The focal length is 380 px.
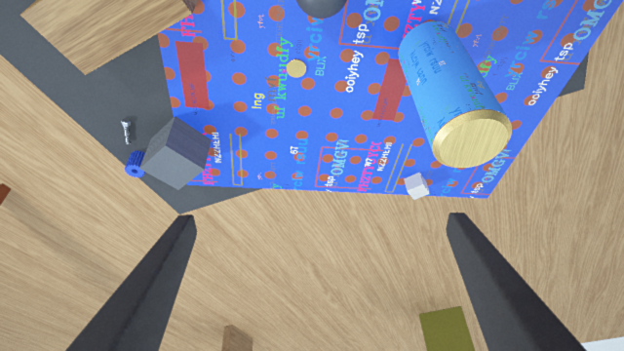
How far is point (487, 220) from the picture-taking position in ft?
7.125

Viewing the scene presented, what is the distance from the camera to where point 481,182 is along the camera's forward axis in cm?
49.4

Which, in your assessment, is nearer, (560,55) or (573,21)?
(573,21)

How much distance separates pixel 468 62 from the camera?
0.286m

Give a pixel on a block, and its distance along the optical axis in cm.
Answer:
(102, 25), 29.1 cm

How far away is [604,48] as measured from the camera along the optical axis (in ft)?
4.602

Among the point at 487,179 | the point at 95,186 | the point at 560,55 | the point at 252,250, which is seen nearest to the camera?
the point at 560,55

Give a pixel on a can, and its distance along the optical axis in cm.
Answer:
(452, 97), 25.9 cm

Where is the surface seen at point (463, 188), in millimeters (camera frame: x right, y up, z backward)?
(199, -17, -501)

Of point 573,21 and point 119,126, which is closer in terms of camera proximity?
point 573,21

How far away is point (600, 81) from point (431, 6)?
1589 millimetres

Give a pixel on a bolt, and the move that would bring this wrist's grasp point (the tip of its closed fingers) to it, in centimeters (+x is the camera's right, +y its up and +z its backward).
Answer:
[127,130], offset (-19.8, 6.0, -30.5)

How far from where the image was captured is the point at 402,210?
2.072 m

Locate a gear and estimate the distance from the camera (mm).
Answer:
(135, 164), 419 mm

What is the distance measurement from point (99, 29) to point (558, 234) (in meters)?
2.636

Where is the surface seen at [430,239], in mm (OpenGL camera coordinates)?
(711, -383, -2291)

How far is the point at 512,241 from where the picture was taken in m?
2.337

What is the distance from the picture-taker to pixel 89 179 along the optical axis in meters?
1.820

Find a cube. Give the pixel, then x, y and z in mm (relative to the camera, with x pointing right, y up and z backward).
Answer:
[416, 185], at (128, -12, -465)

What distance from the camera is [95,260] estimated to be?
92.19 inches

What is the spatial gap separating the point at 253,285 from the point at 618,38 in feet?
7.650

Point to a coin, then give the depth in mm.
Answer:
(295,68), 362 mm

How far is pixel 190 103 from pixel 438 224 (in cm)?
201.5
